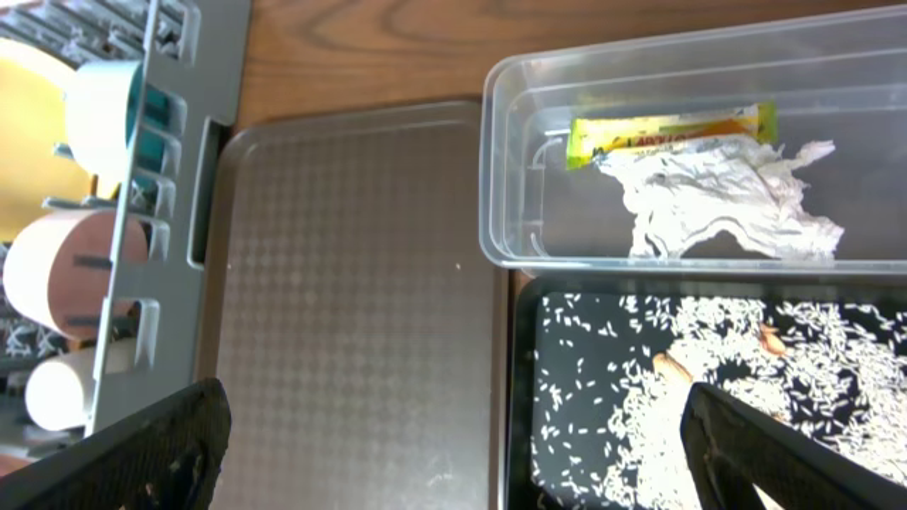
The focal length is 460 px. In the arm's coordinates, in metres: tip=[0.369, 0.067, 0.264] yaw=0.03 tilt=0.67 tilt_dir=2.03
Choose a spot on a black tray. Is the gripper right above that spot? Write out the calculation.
Black tray: pixel (788, 289)
Spot straight below the gripper: (562, 359)
Error right in the picture ≈ 0.150 m
Error up in the picture ≈ 0.049 m
Picture right, in the arm's axes = (cos(yaw), sin(yaw)) = (cos(0.03), sin(0.03)) = (1.000, 0.030)
Picture up, in the arm's axes = (-sin(yaw), cos(yaw)) = (-0.030, 1.000)
Move = error right · picture right + error up · picture up = 0.150 · (1.000, 0.030) + 0.049 · (-0.030, 1.000) = (0.149, 0.053) m
New position = tip + move = (0.369, 0.067) + (0.149, 0.053) = (0.518, 0.120) m
Length of the move = √(0.149² + 0.053²) = 0.158 m
Lined up (within 0.02 m)? 0.158 ≥ 0.02, so no
